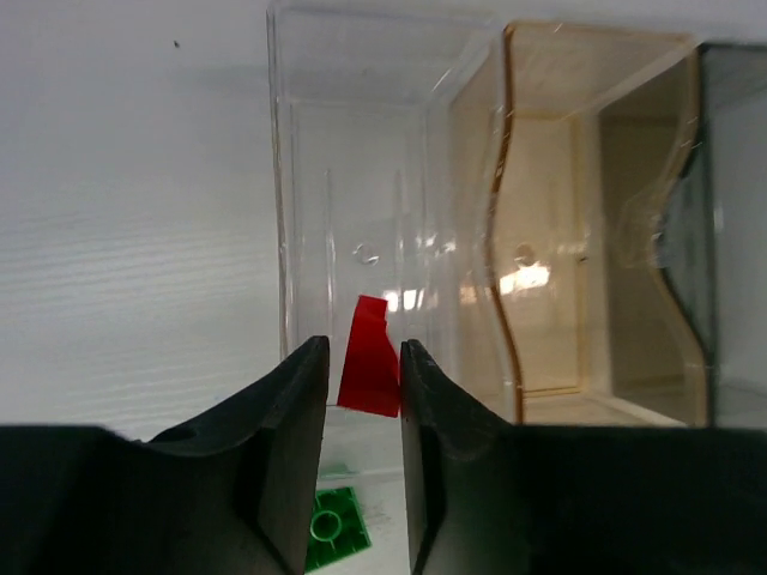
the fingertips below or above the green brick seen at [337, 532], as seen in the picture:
above
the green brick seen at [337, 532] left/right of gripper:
left
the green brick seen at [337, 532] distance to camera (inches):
7.9
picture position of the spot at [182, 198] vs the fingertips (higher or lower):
higher
